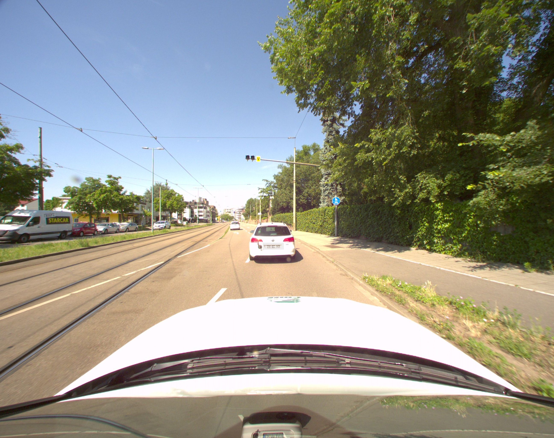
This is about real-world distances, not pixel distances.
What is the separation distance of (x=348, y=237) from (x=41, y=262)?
15.0 meters

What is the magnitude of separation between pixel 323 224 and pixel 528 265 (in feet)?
44.6

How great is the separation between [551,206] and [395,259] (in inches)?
150

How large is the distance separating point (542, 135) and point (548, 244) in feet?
9.66

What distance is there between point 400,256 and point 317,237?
26.3 ft

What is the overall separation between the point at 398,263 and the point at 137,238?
62.5ft

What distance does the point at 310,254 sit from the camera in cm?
874

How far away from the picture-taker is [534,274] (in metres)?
4.88

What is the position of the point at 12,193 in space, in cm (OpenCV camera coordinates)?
(-2217, -197, 1712)

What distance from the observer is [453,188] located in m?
5.81

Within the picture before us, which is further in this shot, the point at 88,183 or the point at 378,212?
the point at 88,183

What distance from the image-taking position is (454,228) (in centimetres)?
766

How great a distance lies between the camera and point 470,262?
6118 mm

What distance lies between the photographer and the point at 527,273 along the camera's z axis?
495 cm

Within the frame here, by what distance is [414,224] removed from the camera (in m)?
9.26

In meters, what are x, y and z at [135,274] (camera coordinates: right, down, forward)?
(-4.19, 1.60, 5.98)

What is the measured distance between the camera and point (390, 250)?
28.0 ft

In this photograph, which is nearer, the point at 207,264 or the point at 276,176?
the point at 207,264

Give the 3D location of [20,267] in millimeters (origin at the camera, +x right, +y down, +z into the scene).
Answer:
(-8847, 1649, 7047)

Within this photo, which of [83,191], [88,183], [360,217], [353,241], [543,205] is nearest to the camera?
[543,205]

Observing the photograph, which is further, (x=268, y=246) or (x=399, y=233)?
(x=399, y=233)

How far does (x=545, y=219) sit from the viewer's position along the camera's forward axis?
5470 mm

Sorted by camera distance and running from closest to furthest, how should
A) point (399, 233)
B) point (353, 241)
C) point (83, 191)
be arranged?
point (399, 233)
point (353, 241)
point (83, 191)
